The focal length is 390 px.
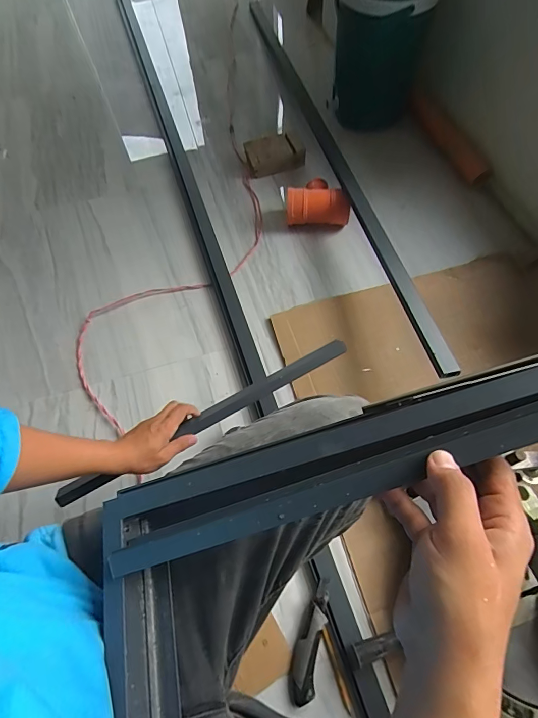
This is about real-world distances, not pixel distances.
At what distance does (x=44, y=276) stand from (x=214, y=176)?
1.750 feet

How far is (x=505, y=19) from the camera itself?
0.949 metres

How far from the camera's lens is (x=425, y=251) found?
1.347m

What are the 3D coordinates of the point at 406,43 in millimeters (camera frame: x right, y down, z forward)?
(363, -834, 1042)

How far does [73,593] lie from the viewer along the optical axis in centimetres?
33.0

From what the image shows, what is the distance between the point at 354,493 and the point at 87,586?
256 millimetres

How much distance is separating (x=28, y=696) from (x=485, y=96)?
4.689 ft

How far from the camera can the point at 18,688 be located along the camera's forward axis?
21.0 cm

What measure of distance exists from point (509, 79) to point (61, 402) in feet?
4.455

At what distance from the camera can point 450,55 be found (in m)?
1.039

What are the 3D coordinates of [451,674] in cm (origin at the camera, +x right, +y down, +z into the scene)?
(8.7, 15.0, 18.7)

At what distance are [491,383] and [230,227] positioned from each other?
86.5 centimetres

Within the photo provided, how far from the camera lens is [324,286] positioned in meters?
0.965

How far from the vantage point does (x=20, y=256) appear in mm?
1036

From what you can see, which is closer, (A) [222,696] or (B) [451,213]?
(A) [222,696]

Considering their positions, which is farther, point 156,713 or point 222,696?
point 222,696

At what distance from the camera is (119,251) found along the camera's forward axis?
3.508ft

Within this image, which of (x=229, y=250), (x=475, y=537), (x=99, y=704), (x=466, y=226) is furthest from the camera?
(x=466, y=226)

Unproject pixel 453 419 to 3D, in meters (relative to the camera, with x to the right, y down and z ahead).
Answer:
(0.133, 0.044, 0.284)

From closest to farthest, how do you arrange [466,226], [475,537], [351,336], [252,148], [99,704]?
[475,537] < [99,704] < [351,336] < [252,148] < [466,226]

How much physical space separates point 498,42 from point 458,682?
1.329m

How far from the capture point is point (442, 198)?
1.260 meters

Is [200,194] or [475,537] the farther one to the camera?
[200,194]
